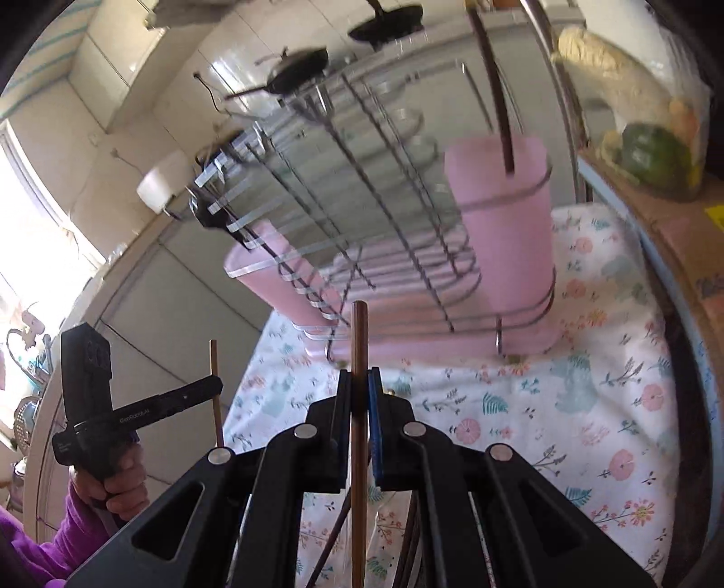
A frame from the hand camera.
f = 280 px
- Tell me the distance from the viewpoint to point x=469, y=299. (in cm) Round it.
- 22cm
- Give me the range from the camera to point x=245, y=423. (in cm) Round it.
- 33cm
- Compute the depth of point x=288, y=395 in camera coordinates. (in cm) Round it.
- 33cm
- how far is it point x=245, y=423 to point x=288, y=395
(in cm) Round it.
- 8cm
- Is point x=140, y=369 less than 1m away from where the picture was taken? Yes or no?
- yes
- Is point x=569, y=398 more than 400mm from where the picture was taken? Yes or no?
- no
